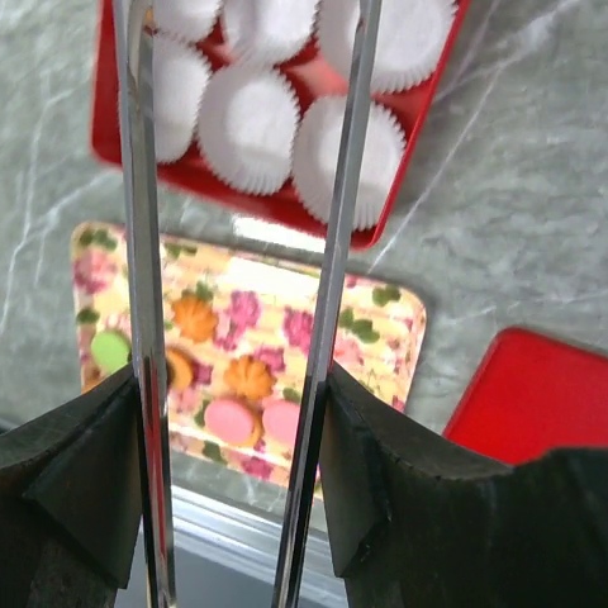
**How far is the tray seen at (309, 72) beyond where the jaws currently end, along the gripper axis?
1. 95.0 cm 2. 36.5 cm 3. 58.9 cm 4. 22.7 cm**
4.

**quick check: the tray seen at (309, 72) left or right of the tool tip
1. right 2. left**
1.

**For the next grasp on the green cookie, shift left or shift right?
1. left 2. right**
1.

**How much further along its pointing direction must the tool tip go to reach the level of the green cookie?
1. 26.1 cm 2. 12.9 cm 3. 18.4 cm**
3.

